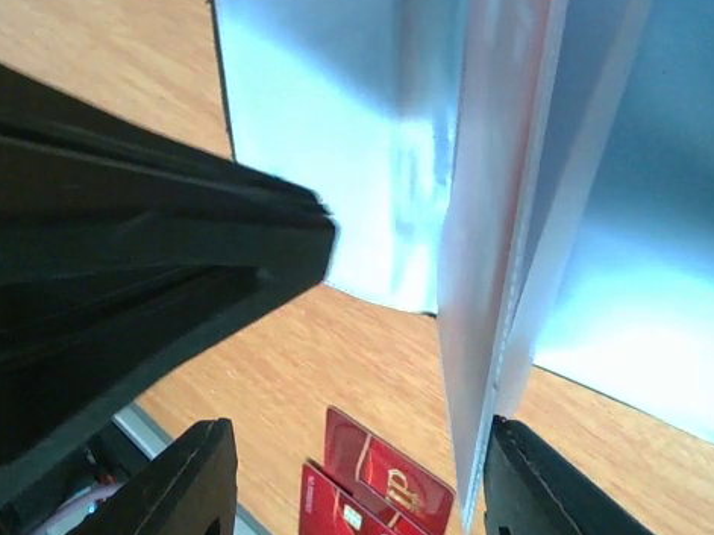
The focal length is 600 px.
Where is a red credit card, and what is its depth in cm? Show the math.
Location: (361, 456)
Endpoints: (326, 438), (446, 521)
Apparent size = √((446 - 326)² + (521 - 438)²) = 146 px
Physical size ≈ 5.2 cm
Depth = focal length × physical size / apparent size = 600 × 5.2 / 146 = 21.4 cm
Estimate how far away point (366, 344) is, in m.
0.19
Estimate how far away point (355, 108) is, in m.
0.14
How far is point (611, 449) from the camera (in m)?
0.14
